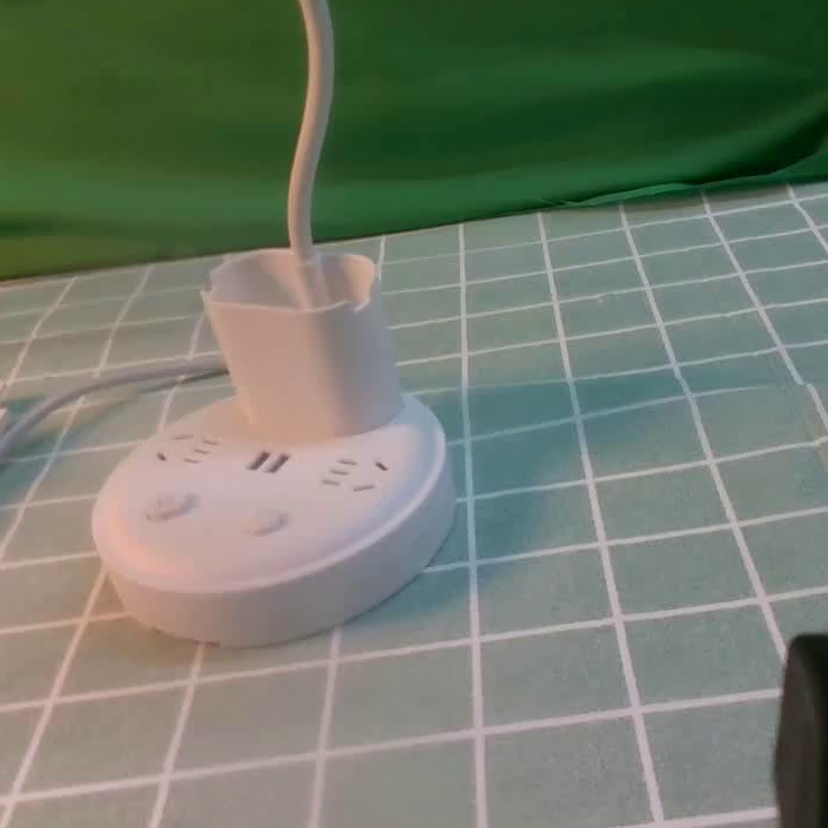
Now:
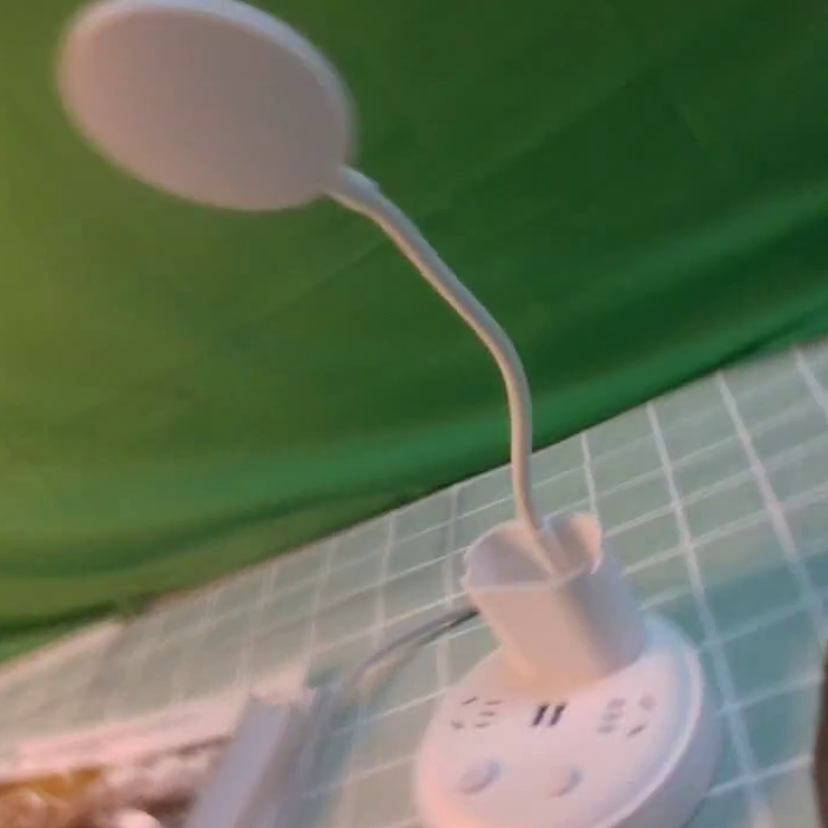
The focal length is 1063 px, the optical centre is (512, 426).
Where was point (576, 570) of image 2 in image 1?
[336, 304]
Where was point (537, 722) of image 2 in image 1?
[254, 467]
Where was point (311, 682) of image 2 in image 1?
[5, 405]
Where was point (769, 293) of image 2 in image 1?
[614, 146]
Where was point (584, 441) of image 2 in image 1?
[383, 243]
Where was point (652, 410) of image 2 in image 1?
[462, 231]
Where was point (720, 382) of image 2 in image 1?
[538, 222]
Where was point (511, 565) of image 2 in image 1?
[264, 290]
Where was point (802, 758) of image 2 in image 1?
[529, 553]
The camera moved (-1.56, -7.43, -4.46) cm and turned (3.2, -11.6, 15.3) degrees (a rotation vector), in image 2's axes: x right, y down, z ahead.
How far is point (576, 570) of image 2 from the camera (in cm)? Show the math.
In image 1: (336, 304)
Lens distortion: small
With the camera's turn undone = (336, 304) rotated by (-3.2, 11.6, -15.3) degrees = (533, 386)
Disparity in y = 386 - 570 = -184 px
Pixels from centre = 386 - 426 = -40 px
Depth = (focal length · move down - pixels from centre · move ahead) / disparity = (1063 · (-7.43) - (-40) · (-4.46)) / (-184) = (-7898.09 - 178.4) / (-184) = -8076.49 / (-184) = 43.9 cm
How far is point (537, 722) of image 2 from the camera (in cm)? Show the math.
In image 1: (254, 467)
Lens distortion: small
With the camera's turn undone = (254, 467) rotated by (-3.2, 11.6, -15.3) degrees = (498, 561)
Disparity in y = 561 - 722 = -161 px
Pixels from centre = 561 - 426 = 135 px
Depth = (focal length · move down - pixels from centre · move ahead) / disparity = (1063 · (-7.43) - 135 · (-4.46)) / (-161) = (-7898.09 - (-602.1)) / (-161) = -7295.99 / (-161) = 45.3 cm
